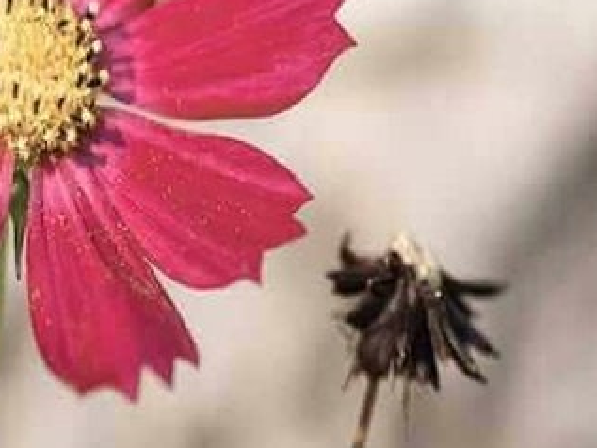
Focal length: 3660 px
what depth is the green sepal at x=19, y=215 at
No need to be exact.
Approximately 26 centimetres
